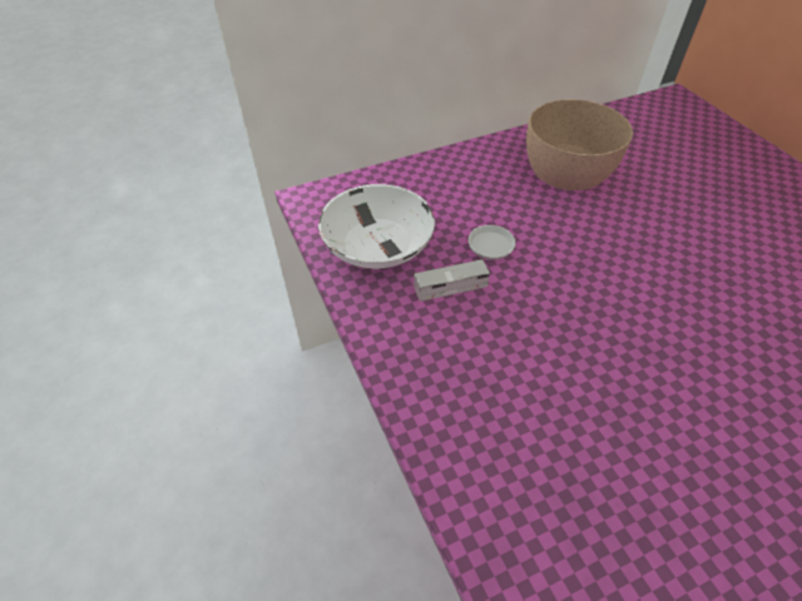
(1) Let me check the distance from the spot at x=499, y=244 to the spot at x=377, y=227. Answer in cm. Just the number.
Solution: 23
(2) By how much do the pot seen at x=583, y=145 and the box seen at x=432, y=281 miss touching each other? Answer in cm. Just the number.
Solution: 27
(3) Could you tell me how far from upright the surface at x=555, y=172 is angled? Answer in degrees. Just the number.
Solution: 13
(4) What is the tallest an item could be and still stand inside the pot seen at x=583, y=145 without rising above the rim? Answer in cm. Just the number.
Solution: 9
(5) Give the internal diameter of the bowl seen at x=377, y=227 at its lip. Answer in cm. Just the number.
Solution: 20
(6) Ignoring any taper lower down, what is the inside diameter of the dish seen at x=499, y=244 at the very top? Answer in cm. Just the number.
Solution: 8
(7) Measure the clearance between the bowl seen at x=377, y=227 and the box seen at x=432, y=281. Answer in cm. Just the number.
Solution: 3
